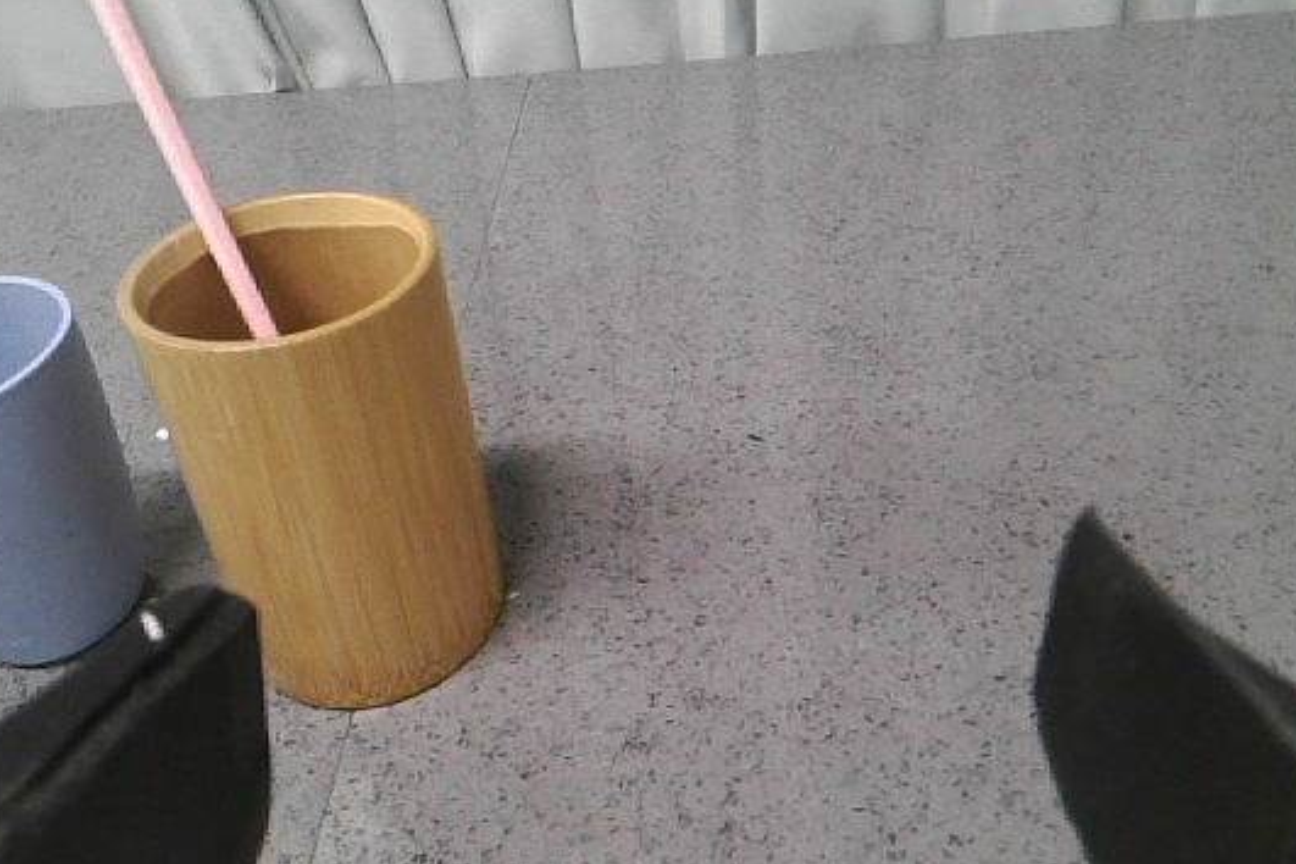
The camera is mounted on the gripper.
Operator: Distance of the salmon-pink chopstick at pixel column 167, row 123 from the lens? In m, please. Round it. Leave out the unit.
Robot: 0.33
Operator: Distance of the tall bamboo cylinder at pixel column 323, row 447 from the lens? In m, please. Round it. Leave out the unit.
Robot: 0.30
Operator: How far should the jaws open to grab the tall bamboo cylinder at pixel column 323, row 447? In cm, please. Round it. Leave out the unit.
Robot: 8
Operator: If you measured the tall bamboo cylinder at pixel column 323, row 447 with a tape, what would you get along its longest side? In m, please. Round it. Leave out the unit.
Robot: 0.15
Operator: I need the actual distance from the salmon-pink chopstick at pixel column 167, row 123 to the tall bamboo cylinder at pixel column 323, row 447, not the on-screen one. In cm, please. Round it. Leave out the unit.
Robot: 10
